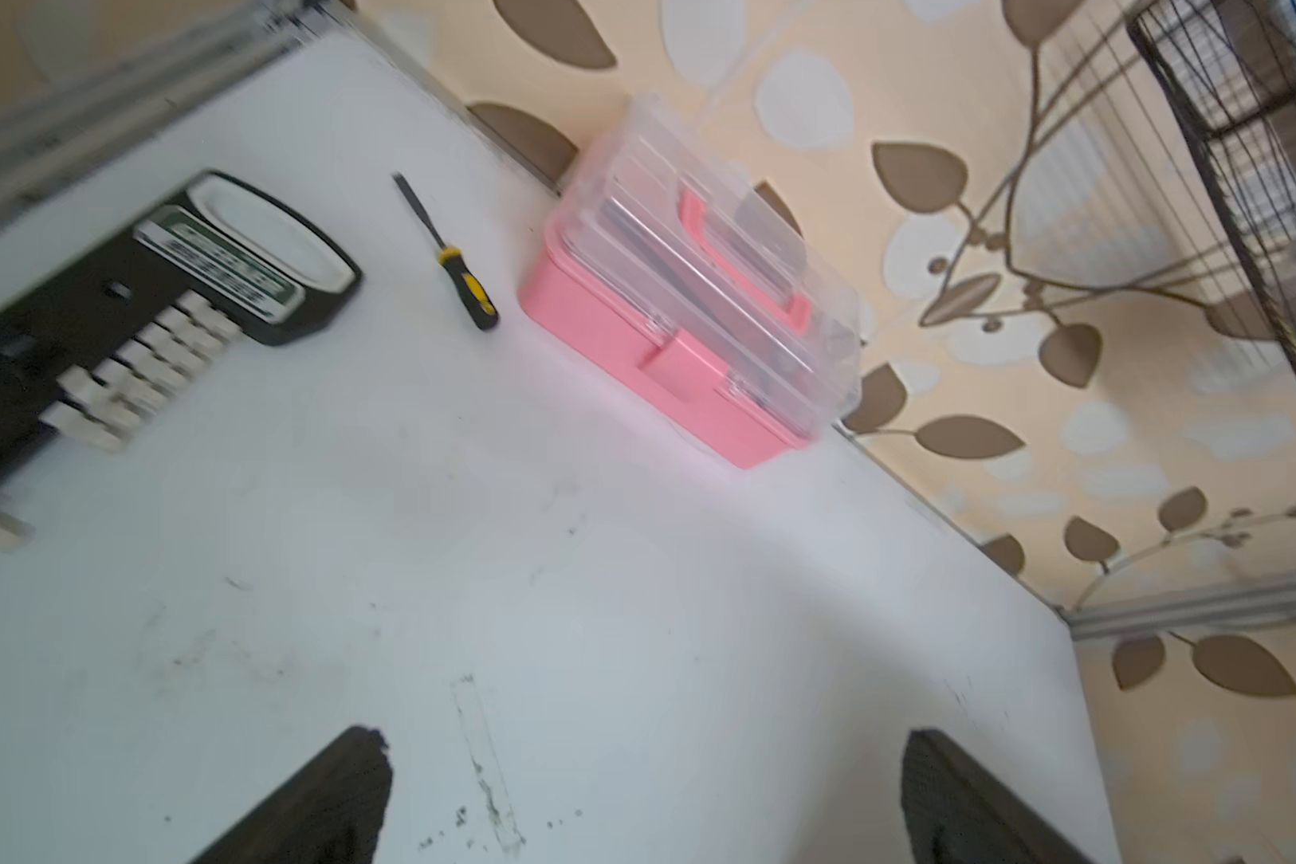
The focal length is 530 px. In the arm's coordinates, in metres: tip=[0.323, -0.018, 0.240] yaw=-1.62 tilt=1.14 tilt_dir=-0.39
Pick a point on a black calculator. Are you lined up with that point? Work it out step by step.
Black calculator: pixel (215, 267)
Where the gripper would land, going straight down: (364, 793)
Offset right in the image ≈ -0.138 m
Offset up in the image ≈ 0.225 m
Image right, in the arm's axes = (cos(yaw), sin(yaw)) = (cos(-1.62), sin(-1.62)) = (-0.049, -0.999)
Image up, in the arm's axes = (-sin(yaw), cos(yaw)) = (0.999, -0.049)
Move = offset right × image right + offset up × image up = -0.138 × (-0.049, -0.999) + 0.225 × (0.999, -0.049) = (0.232, 0.127) m
Target = tip + move = (0.323, -0.018) + (0.232, 0.127) = (0.555, 0.109) m
Length of the move = √(0.232² + 0.127²) = 0.264 m
Lined up (within 0.02 m)? 0.264 ≥ 0.02, so no
